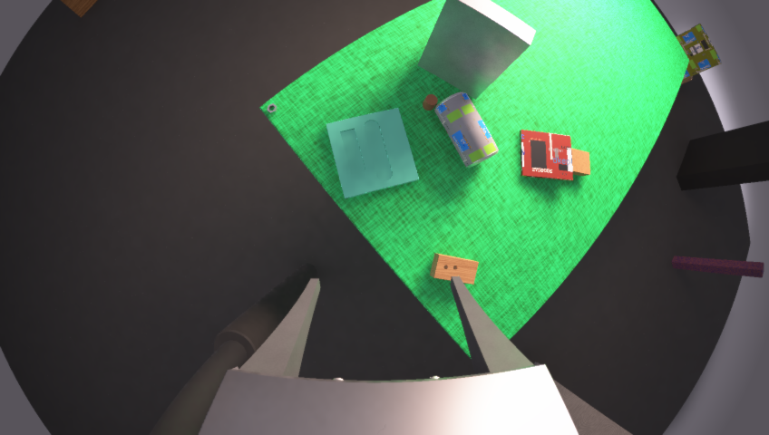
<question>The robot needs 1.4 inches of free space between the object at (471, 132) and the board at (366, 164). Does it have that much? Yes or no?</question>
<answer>yes</answer>
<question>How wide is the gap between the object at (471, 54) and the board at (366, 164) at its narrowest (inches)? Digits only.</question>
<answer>4.2</answer>
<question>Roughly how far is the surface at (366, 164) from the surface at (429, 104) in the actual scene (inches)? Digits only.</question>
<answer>6.1</answer>
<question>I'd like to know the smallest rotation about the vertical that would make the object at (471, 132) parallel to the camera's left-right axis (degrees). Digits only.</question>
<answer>62</answer>
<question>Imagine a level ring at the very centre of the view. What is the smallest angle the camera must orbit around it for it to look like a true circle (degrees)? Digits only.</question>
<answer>6</answer>
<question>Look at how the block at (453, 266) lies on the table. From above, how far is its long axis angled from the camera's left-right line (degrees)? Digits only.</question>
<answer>12</answer>
